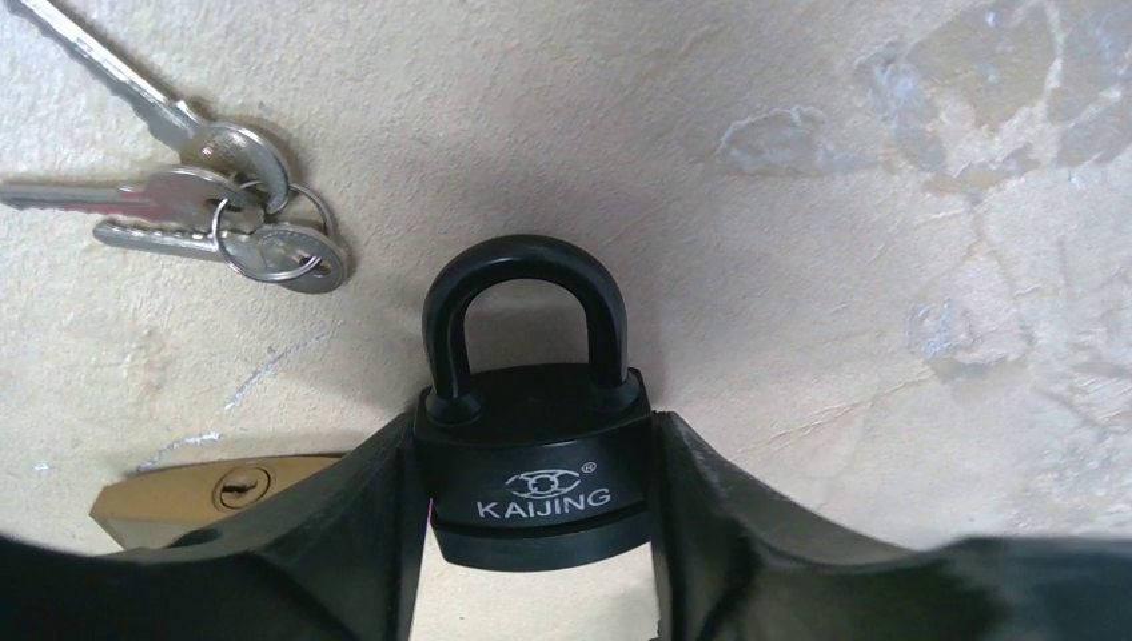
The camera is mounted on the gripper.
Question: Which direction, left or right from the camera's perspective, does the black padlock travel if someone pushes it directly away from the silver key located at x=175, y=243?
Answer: right

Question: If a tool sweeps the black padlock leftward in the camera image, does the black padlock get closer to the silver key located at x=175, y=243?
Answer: yes

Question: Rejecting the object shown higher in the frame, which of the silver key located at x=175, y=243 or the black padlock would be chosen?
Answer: the black padlock

